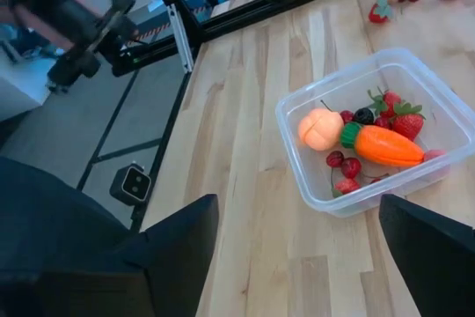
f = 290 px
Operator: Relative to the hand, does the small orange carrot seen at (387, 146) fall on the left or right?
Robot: right
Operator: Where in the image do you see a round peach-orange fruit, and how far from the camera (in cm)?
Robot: (321, 129), 33.6 cm
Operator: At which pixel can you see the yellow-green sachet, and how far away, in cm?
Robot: not in the image
